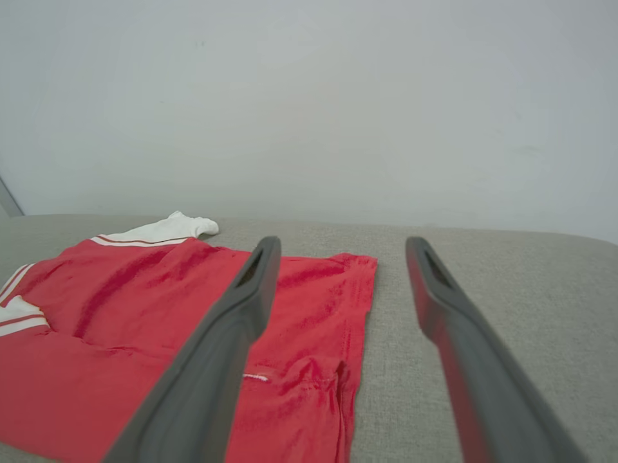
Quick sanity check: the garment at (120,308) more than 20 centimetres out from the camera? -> yes
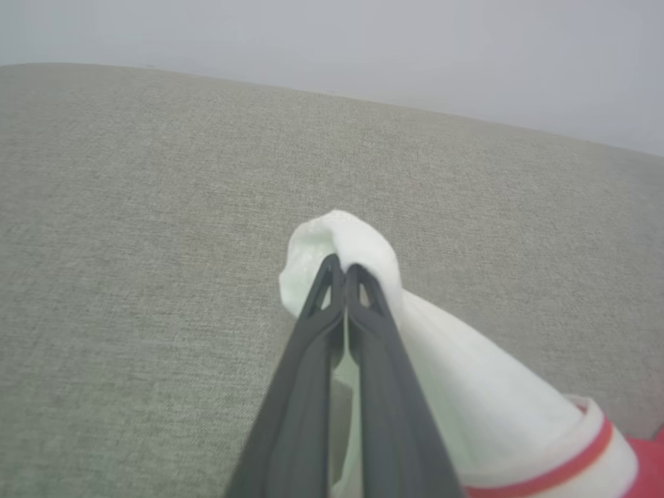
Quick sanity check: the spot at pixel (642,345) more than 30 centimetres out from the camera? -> no
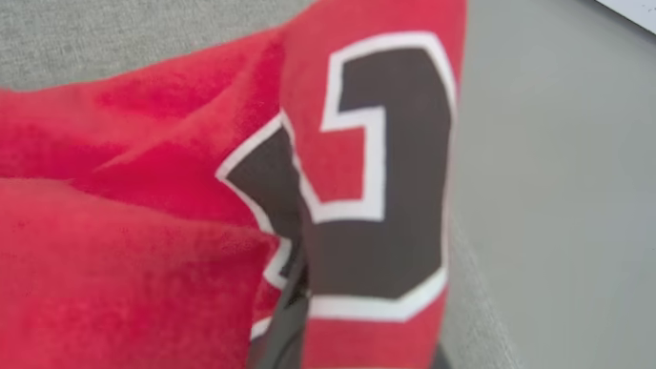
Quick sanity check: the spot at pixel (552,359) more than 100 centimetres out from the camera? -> no
